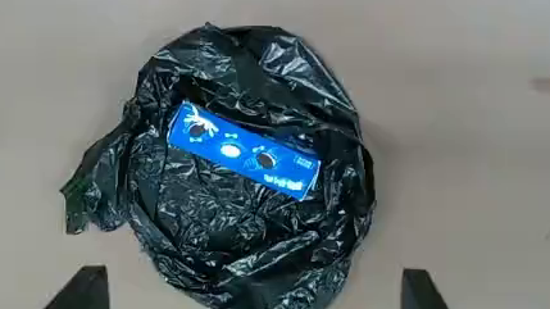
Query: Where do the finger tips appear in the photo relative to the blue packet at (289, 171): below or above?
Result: Below.
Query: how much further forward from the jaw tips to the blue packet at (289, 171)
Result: 0.423 metres.
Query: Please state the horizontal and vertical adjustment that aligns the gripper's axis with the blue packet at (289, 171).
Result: Right: 0.007 metres / down: 0.069 metres.
